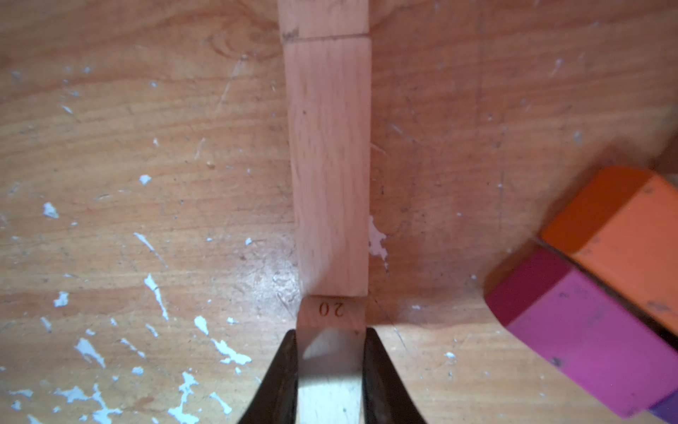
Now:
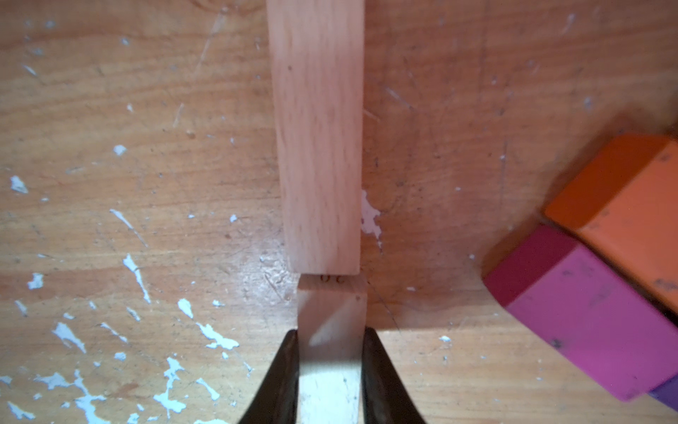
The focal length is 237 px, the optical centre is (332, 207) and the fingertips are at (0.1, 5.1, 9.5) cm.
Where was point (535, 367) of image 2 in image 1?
[538, 383]
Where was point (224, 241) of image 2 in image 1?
[240, 262]
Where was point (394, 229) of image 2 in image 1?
[399, 251]
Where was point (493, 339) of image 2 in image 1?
[496, 356]
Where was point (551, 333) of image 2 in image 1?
[551, 352]
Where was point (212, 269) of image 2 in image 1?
[228, 288]
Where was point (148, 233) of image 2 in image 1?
[168, 255]
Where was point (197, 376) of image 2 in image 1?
[211, 391]
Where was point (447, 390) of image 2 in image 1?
[453, 406]
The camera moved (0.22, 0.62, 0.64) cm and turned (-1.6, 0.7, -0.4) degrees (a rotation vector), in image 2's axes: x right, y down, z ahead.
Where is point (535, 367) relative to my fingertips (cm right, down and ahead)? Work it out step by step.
Same point in image 1: (538, 383)
Lens distortion: small
Without the rotation = (538, 383) rotated by (1.6, -0.7, 0.4) degrees = (528, 373)
Disparity in x = 528 - 535 = -7 px, too small to triangulate
Depth by eye ≈ 10.2 cm
Right of the camera ≈ 8.7 cm
Down from the camera ≈ 6.4 cm
Offset = (right, down, depth) - fingertips = (8.7, 6.4, 10.2) - (0.1, 5.1, 9.5) = (8.6, 1.3, 0.7) cm
Between the fingers? no
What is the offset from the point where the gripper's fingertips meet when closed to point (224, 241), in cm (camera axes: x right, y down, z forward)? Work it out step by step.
Same point in image 1: (240, 262)
Lens distortion: small, but non-square pixels can throw off triangulation
Depth by eye ≈ 9.6 cm
Right of the camera = (x - centre x) × depth / focal length = (224 - 332) × 9.6 / 237 = -4.4 cm
Down from the camera = (y - centre y) × depth / focal length = (241 - 207) × 9.6 / 237 = 1.4 cm
Offset = (right, down, depth) - fingertips = (-4.4, 1.4, 9.6) - (0.1, 5.1, 9.5) = (-4.5, -3.7, 0.1) cm
Between the fingers? no
